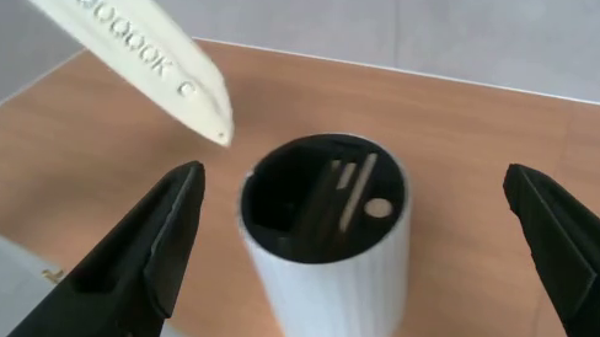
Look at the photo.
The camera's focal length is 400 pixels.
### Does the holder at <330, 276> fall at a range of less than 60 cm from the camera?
yes

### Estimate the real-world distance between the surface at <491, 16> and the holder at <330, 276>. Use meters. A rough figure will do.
About 0.52 m apart.

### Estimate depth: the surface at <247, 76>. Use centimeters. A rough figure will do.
It's about 87 cm away.

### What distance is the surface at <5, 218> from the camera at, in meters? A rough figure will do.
The surface at <5, 218> sits about 0.72 m away.

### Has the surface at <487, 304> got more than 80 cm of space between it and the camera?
no

